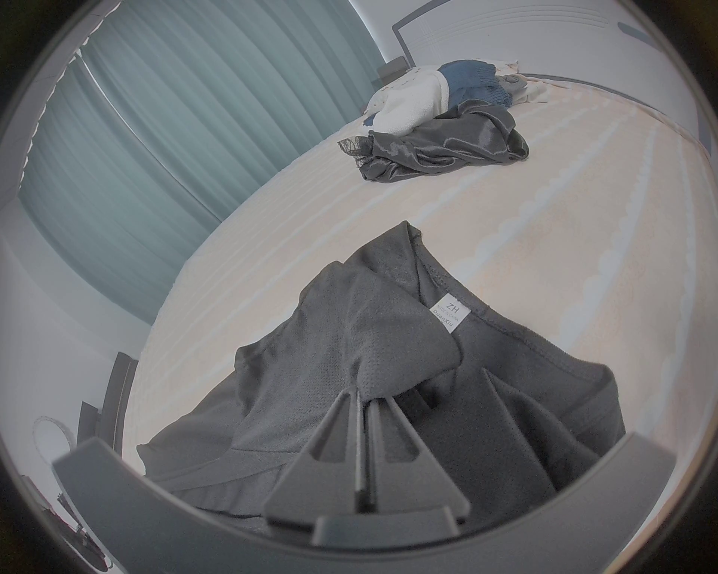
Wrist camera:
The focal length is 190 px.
Input: Depth to point [202, 157], please. Give it in m. No need to be exact.
Output: 0.92 meters.
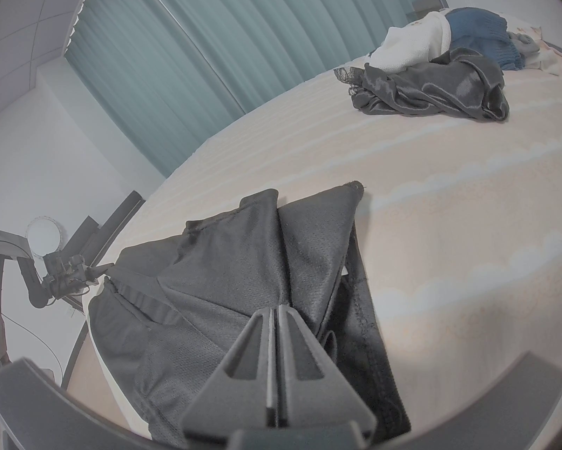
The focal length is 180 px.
Input: Depth to point [111, 201], please. Give it in m. No need to be exact.
Output: 1.67 meters.
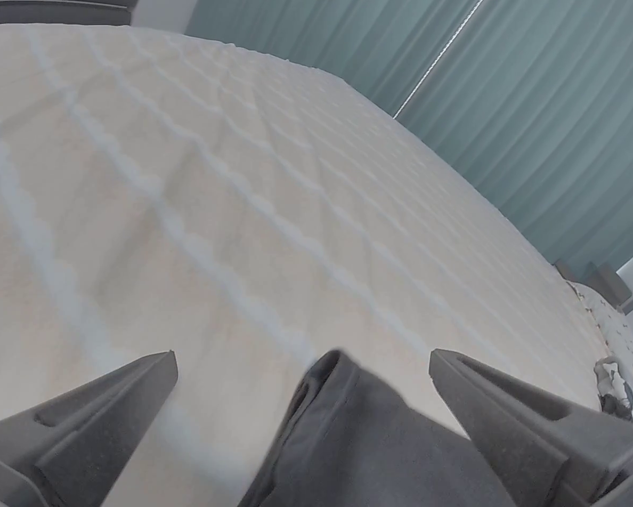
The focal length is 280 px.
Input: Depth to point [120, 7], please. Give it in m. No need to be exact.
Output: 1.02 meters.
